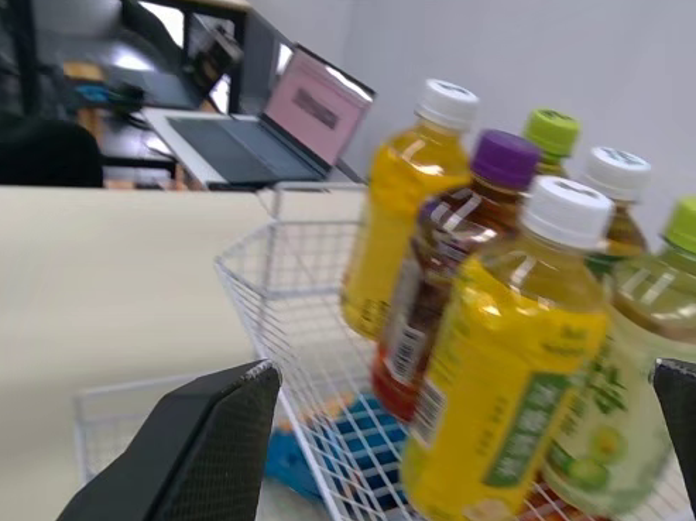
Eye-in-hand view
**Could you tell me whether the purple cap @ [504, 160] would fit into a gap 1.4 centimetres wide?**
no

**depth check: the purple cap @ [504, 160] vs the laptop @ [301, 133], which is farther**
the laptop

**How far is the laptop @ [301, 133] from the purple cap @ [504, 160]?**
107.2 centimetres

